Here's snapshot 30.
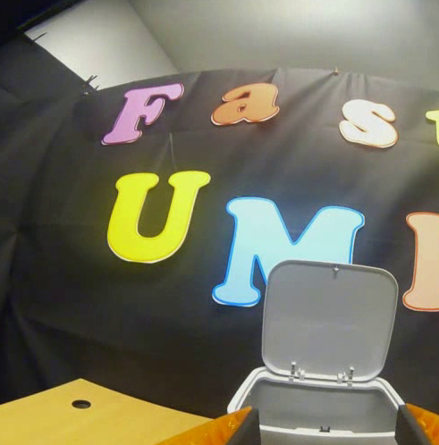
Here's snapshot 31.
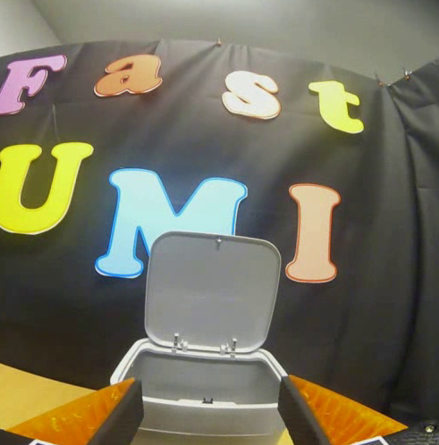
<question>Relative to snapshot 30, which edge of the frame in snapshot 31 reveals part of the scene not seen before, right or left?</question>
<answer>right</answer>
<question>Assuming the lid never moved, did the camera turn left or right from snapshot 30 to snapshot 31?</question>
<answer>right</answer>
